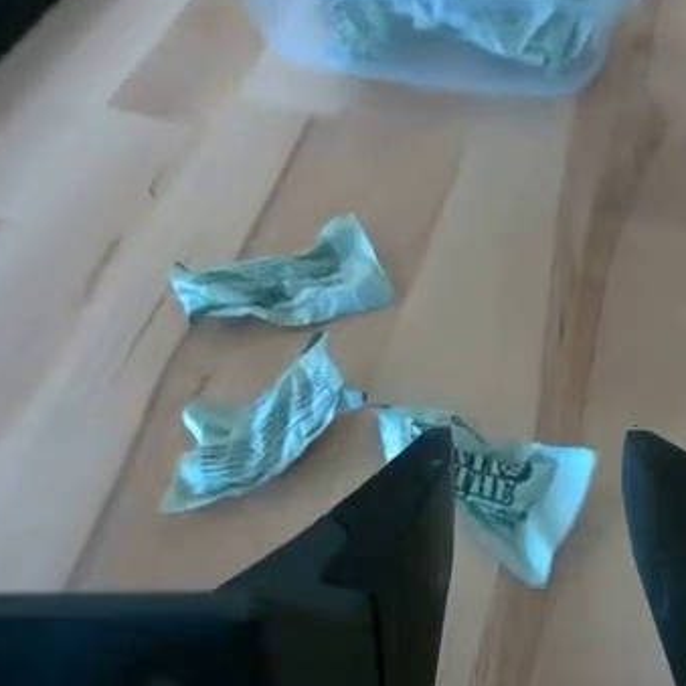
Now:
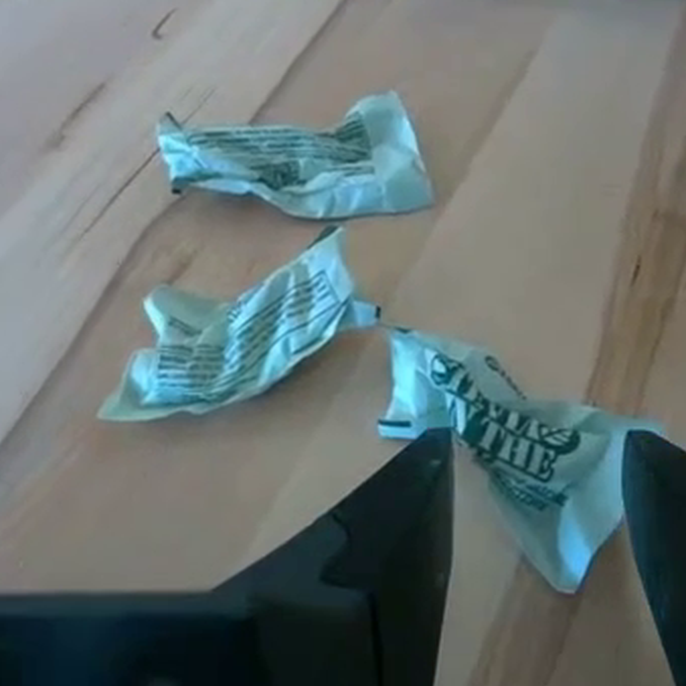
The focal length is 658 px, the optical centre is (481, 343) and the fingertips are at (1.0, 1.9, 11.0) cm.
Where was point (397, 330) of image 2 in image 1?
[381, 407]
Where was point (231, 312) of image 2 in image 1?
[252, 413]
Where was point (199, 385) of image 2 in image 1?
[235, 473]
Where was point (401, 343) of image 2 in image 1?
[385, 416]
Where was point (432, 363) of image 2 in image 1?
[410, 428]
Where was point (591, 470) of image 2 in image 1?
[545, 491]
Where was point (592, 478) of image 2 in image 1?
[547, 497]
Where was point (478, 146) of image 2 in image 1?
[425, 247]
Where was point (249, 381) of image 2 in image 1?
[273, 464]
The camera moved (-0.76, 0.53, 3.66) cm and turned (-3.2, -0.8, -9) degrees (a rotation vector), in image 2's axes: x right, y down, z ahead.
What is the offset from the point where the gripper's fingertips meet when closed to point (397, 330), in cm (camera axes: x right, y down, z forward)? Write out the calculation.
Same point in image 1: (381, 407)
Lens distortion: small
With the camera's turn undone = (381, 407) rotated by (3.2, 0.8, 9) degrees = (385, 355)
Shift in y = 355 − 330 = 25 px
Pixels from centre = 355 − 343 = 12 px
Depth = (focal length × move down − pixels from centre × move ahead) / shift = (658 × 0.53 − 12 × 3.66) / 25 = (348.74 − 43.92) / 25 = 304.82 / 25 = 12.2 cm
Right of the camera = (x − centre x) × depth / focal length = (397 − 481) × 12.2 / 658 = -1.6 cm
Down from the camera = (y − centre y) × depth / focal length = (330 − 343) × 12.2 / 658 = -0.2 cm
From the fingertips = (right, down, depth) − fingertips = (-1.6, -0.2, 12.2) − (1.0, 1.9, 11.0) = (-2.6, -2.1, 1.2) cm
If I closed now, would that point be between the fingertips? no
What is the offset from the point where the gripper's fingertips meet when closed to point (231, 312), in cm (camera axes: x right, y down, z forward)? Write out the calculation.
Same point in image 1: (252, 413)
Lens distortion: small
With the camera's turn undone = (252, 413) rotated by (3.2, 0.8, 9) degrees = (258, 340)
Shift in y = 340 − 312 = 28 px
Pixels from centre = 340 − 343 = -3 px
Depth = (focal length × move down − pixels from centre × move ahead) / shift = (658 × 0.53 − (-3) × 3.66) / 28 = (348.74 − (-10.98)) / 28 = 359.72 / 28 = 12.8 cm
Right of the camera = (x − centre x) × depth / focal length = (231 − 481) × 12.8 / 658 = -4.9 cm
Down from the camera = (y − centre y) × depth / focal length = (312 − 343) × 12.8 / 658 = -0.6 cm
From the fingertips = (right, down, depth) − fingertips = (-4.9, -0.6, 12.8) − (1.0, 1.9, 11.0) = (-5.9, -2.5, 1.8) cm
If I closed now, would that point be between the fingertips? no
